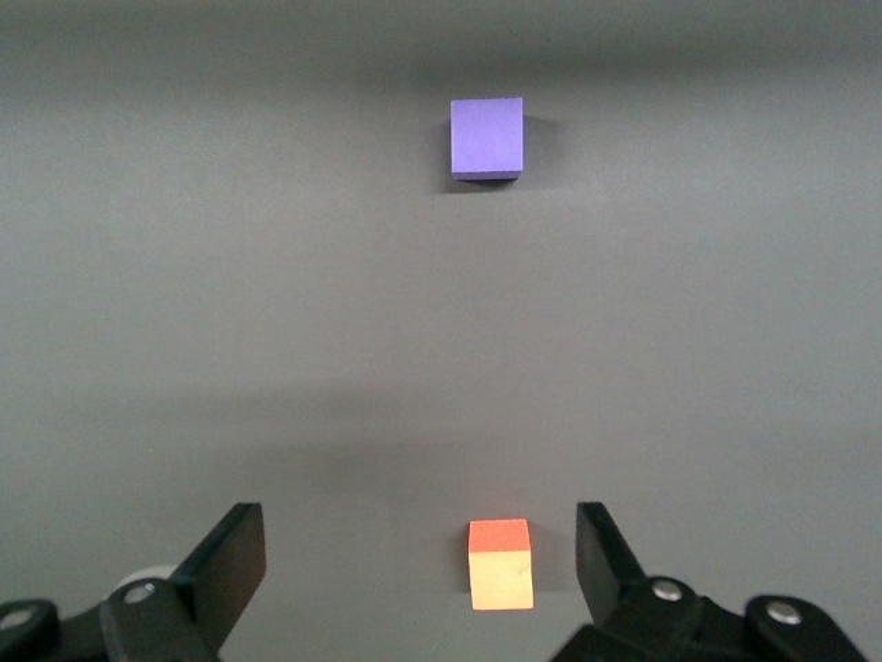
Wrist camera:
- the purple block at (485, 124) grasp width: 6.1 cm.
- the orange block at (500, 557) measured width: 5.9 cm.
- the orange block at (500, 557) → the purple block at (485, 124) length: 39.5 cm.
